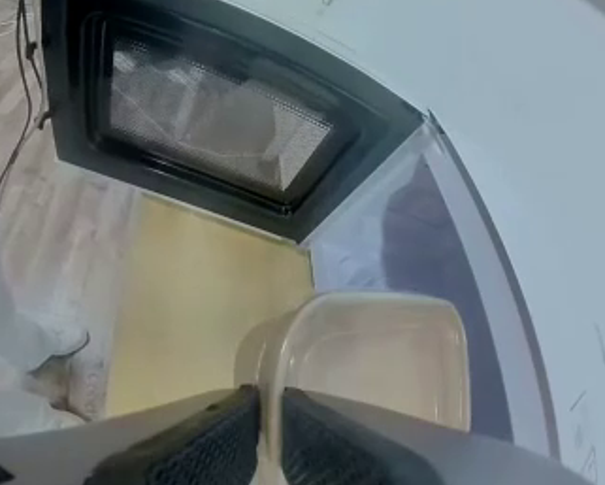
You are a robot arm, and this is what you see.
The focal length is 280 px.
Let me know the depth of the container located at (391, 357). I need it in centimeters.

About 15.4 centimeters.

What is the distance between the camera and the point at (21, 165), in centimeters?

About 83.3 centimeters.

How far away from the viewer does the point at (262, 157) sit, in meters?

0.297 meters or so.

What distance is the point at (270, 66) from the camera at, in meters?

Approximately 0.203 meters.

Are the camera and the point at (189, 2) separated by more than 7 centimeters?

Yes

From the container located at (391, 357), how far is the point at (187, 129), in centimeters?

Around 27.0 centimeters.

